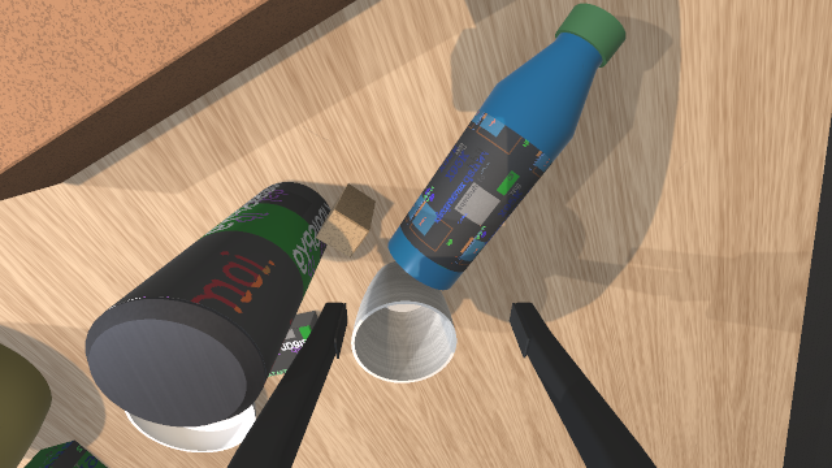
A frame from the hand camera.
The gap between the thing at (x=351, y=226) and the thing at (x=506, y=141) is 2 cm.
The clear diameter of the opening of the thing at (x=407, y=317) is 6 cm.
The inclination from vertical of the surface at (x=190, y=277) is 0 degrees.
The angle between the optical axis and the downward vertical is 24 degrees.
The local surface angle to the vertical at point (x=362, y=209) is 0 degrees.
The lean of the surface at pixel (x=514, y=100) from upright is 44 degrees.
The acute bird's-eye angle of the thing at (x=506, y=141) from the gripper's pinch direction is 57 degrees.
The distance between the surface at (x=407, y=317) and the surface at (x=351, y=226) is 11 cm.
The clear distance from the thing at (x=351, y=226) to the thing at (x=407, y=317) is 3 cm.
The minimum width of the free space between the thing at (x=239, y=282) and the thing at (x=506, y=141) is 4 cm.
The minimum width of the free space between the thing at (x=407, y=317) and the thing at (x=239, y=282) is 3 cm.
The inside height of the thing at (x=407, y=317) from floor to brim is 6 cm.
